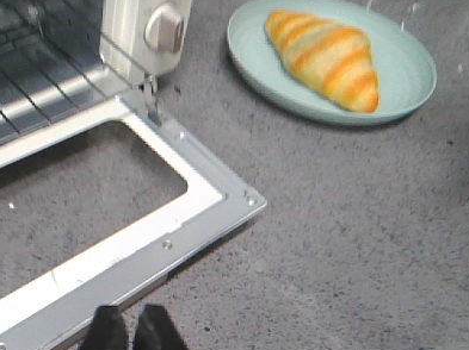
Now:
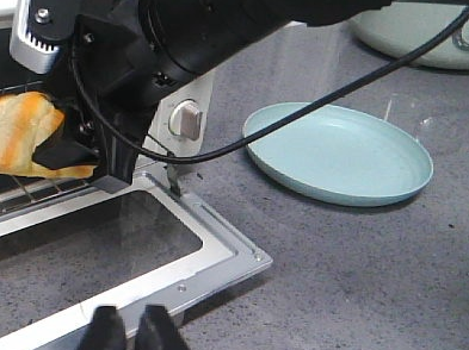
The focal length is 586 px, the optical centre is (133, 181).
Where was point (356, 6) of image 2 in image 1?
moved
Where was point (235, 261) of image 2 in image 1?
[225, 206]
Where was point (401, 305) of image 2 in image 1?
[400, 241]
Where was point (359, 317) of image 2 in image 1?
[357, 258]
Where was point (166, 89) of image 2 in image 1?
moved
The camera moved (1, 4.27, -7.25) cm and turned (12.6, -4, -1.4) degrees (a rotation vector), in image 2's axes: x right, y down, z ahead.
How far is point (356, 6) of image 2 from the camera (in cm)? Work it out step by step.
In image 1: it moved, so can't triangulate
Depth by eye ~ 27.5 cm
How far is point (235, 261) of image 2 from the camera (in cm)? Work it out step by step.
In image 1: (225, 206)
Lens distortion: small
Without the rotation = (225, 206) rotated by (-12.6, 4, 1.4) degrees = (269, 343)
Disparity in y = 343 - 261 = 82 px
Pixels from centre = 343 - 181 = 162 px
Depth = (focal length * move down - pixels from centre * move ahead) / disparity = (586 * 4.27 - 162 * (-7.25)) / 82 = (2502.22 - (-1174.5)) / 82 = 3676.72 / 82 = 44.8 cm
